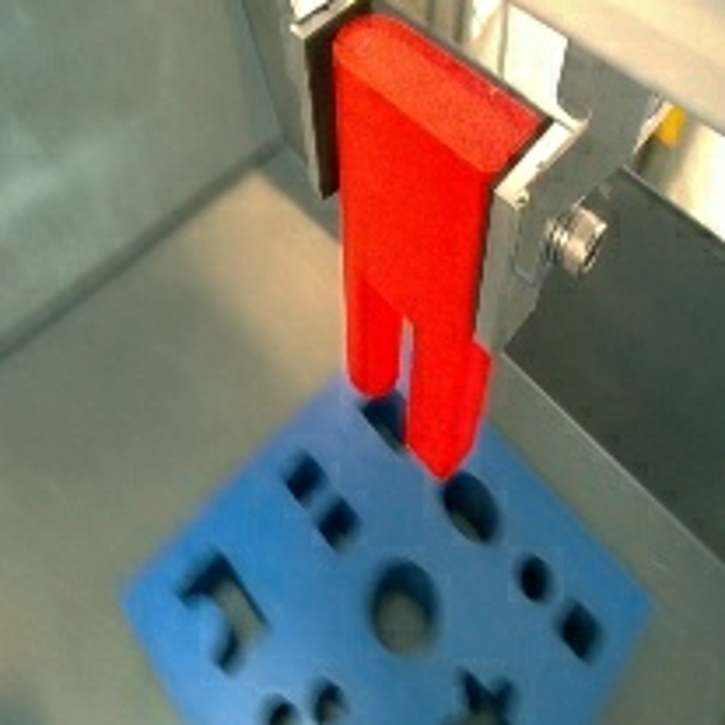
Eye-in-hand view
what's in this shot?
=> A metal gripper holds a red two-pronged piece over a blue board with variously shaped holes, inside a grey bin or enclosure.
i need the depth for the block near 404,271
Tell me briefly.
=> Estimated at 5.6 in.
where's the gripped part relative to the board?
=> It's held above the far corner of the board.
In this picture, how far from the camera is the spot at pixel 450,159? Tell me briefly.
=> The camera is 4.4 in from the spot at pixel 450,159.
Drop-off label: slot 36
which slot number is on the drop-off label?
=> slot 36
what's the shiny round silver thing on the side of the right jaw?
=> a bolt or screw head
